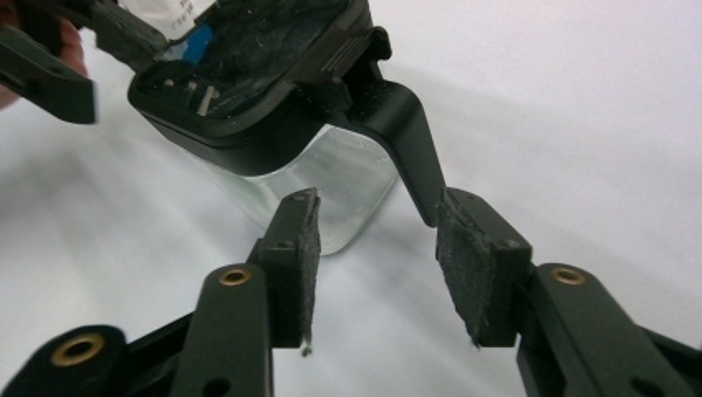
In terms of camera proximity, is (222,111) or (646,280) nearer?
(222,111)

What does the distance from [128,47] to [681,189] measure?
25.9cm

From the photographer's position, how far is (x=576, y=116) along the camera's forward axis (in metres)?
0.171

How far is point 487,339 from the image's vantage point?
0.076 m

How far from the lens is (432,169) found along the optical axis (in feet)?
0.409

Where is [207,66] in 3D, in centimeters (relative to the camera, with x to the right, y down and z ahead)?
(-4.9, -4.5, 12.2)

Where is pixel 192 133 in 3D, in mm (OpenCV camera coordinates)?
(-47, -19, 106)

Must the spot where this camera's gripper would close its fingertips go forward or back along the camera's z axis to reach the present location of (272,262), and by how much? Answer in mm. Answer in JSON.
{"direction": "back", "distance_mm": 42}

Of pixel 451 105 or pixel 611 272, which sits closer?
pixel 611 272

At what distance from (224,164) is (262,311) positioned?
65mm

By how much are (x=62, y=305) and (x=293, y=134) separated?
0.183 meters

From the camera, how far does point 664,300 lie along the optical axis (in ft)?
0.399

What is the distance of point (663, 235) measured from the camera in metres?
0.132

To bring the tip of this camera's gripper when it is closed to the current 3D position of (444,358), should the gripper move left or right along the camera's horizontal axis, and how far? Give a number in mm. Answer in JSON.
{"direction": "right", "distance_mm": 25}

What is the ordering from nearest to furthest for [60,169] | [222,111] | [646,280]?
1. [222,111]
2. [646,280]
3. [60,169]

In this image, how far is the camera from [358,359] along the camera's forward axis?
138 mm

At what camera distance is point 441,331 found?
0.136 metres

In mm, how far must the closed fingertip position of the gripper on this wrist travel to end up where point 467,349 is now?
61

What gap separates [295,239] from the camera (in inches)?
2.89

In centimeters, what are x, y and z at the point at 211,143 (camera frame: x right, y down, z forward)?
(-4.0, -1.6, 10.3)

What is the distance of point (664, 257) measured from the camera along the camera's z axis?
128 millimetres

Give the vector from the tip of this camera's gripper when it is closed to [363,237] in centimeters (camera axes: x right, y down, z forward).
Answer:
(-0.3, 1.2, 5.5)

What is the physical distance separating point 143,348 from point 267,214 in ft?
0.426

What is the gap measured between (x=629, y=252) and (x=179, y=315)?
0.193m

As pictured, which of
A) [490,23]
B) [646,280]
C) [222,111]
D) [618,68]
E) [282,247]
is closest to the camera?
[282,247]

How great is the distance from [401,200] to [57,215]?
23.1 centimetres

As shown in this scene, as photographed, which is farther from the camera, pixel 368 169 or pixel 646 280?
pixel 368 169
